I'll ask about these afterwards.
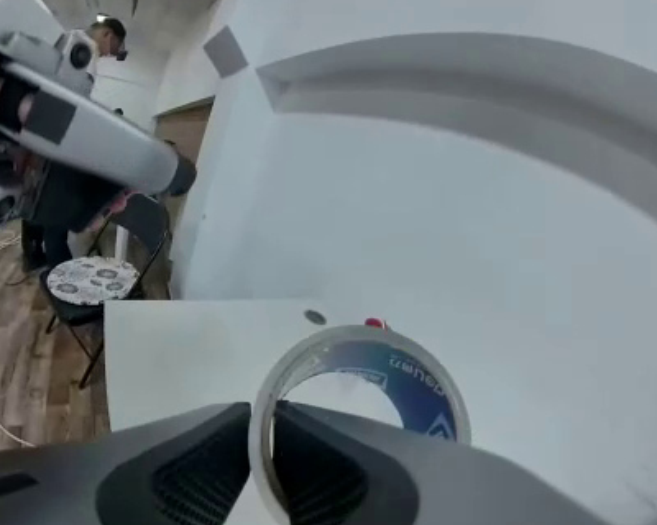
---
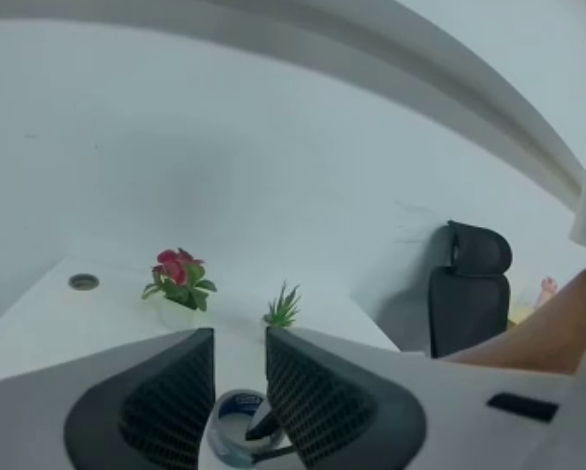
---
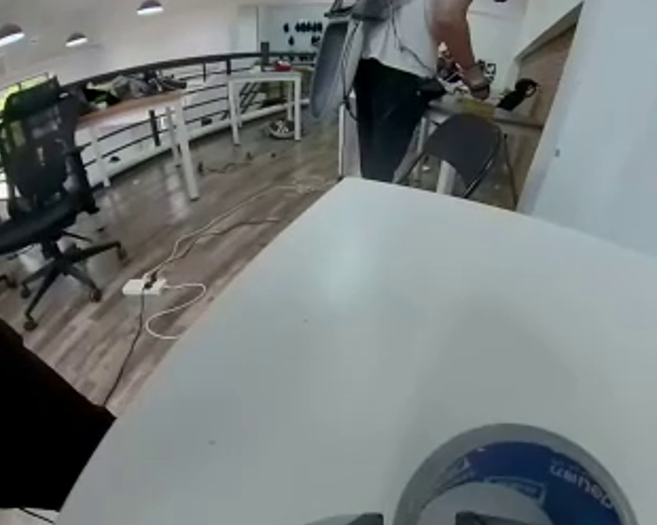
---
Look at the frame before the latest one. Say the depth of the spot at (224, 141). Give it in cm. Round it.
The camera is 51 centimeters from the spot at (224, 141).
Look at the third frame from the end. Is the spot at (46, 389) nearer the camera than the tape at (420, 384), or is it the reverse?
Should be the tape at (420, 384).
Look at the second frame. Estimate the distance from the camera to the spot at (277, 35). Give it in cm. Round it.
Depth: 46 centimeters.
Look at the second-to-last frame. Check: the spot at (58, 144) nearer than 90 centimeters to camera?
Yes
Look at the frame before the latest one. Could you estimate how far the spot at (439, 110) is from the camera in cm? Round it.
Its depth is about 65 centimeters.
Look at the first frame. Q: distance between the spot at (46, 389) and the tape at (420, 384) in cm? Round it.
About 140 centimeters, straight-line.
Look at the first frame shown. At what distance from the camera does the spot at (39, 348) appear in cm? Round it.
Roughly 67 centimeters.
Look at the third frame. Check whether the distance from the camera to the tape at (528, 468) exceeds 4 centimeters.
Yes
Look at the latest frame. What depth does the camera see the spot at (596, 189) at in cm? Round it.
It's about 81 centimeters away.
